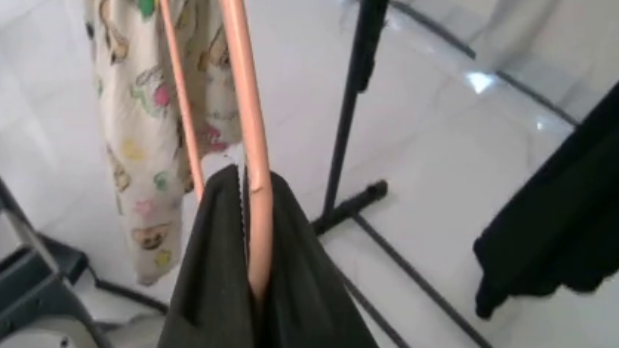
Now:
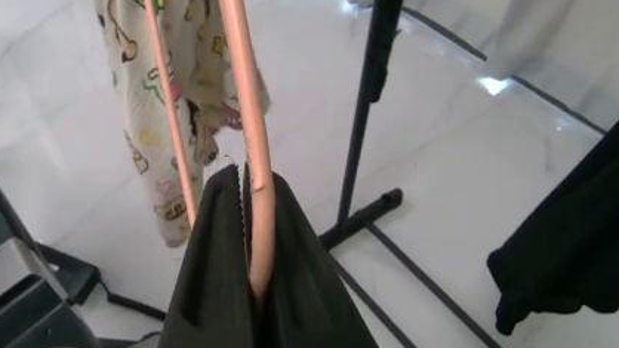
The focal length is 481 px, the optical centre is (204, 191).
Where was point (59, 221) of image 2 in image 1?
[48, 207]
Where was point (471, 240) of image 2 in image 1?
[451, 230]
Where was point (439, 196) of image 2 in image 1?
[423, 188]
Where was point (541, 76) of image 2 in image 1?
[525, 72]
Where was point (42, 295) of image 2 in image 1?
[33, 267]
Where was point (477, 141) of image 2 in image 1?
[461, 135]
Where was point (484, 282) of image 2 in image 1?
[464, 270]
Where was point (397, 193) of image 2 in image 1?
[382, 184]
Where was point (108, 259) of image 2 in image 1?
[97, 246]
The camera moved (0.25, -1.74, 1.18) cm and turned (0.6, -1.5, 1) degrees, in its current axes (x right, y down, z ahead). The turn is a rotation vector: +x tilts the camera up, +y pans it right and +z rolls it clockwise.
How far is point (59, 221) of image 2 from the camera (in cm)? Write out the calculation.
Same point in image 1: (48, 207)
Lens distortion: small
Without the rotation = (48, 207) rotated by (-0.6, 1.5, -1) degrees = (62, 214)
Shift in y = 214 − 221 = -7 px, too small to triangulate
Estimated depth ≈ 135.0 cm
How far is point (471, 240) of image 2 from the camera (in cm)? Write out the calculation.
Same point in image 1: (451, 230)
Lens distortion: small
Without the rotation = (451, 230) rotated by (-0.6, 1.5, -1) degrees = (468, 231)
Shift in y = 231 − 240 = -9 px, too small to triangulate
Estimated depth ≈ 116.9 cm
